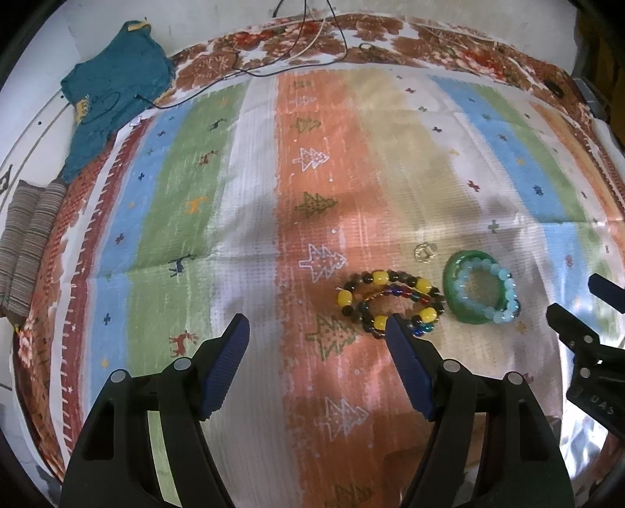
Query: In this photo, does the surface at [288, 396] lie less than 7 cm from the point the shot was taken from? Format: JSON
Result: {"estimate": false}
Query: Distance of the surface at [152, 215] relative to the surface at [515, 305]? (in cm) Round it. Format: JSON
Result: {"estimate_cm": 42}
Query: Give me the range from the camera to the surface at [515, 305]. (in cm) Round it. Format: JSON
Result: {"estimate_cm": 17}
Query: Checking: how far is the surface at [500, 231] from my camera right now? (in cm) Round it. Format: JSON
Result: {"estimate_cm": 21}
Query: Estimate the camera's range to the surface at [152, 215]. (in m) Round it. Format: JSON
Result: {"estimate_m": 0.26}
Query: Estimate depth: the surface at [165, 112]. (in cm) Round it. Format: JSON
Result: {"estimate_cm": 38}
